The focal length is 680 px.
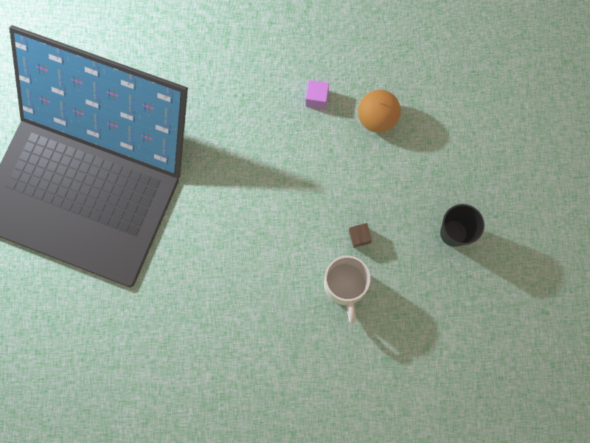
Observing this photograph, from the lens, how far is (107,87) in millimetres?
1163

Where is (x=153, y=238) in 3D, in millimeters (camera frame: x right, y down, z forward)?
(-256, 30, 1235)

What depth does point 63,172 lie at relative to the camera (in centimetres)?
125.9

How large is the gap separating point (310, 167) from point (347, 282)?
22.4 cm

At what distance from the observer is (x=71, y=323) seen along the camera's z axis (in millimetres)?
1214

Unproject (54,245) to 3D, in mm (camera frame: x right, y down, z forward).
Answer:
(-435, 43, 1232)

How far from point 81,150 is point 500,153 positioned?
77.6 cm

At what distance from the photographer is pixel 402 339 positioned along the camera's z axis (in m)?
1.195

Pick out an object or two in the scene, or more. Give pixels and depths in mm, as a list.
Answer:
- mug (346, 282): 1214 mm
- cup (462, 225): 1230 mm
- laptop (89, 157): 1264 mm
- block (360, 235): 1202 mm

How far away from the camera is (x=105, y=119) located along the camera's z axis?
3.976 feet

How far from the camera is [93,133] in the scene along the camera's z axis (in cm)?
124.4

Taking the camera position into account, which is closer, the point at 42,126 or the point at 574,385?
the point at 574,385

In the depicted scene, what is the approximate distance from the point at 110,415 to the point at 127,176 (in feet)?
1.394

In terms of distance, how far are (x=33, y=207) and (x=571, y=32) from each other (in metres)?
1.063

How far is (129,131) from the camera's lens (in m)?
1.214

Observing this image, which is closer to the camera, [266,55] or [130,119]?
[130,119]

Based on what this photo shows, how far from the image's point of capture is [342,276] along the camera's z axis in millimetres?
1216
